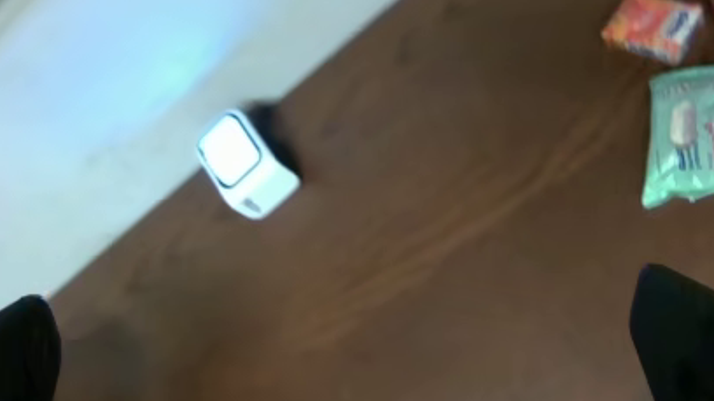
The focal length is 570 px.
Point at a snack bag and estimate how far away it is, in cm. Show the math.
Position in the image: (693, 168)
Opposite edges: (696, 200), (701, 67)
Size in pixels = √((701 - 696)² + (200 - 67)²) = 133 px
Actual size ≈ 12.3 cm
Distance = focal length · actual size / size in pixels = 570 · 12.3 / 133 = 52.7 cm
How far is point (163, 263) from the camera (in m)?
0.845
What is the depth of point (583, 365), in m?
0.483
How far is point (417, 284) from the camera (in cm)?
60.2
